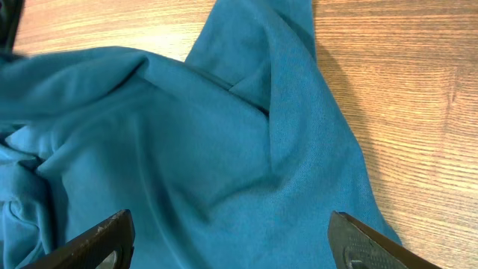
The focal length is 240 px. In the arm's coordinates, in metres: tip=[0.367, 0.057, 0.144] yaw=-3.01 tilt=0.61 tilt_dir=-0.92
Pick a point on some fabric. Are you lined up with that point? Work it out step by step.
Fabric: at (205, 142)
Where the gripper would land, going straight down: (284, 184)
Offset right in the picture ≈ -0.090 m
Offset up in the picture ≈ 0.041 m
Picture right, in the arm's axes = (cos(yaw), sin(yaw)) = (cos(-3.01), sin(-3.01)) = (-0.991, -0.131)
Picture up, in the arm's axes = (-sin(yaw), cos(yaw)) = (0.131, -0.991)
Move = offset right × picture right + offset up × picture up = -0.090 × (-0.991, -0.131) + 0.041 × (0.131, -0.991) = (0.095, -0.029) m
Target = tip + move = (0.367, 0.057) + (0.095, -0.029) = (0.462, 0.028) m
Length of the move = √(0.095² + (-0.029)²) = 0.099 m
Lined up (within 0.02 m)? 0.099 ≥ 0.02, so no
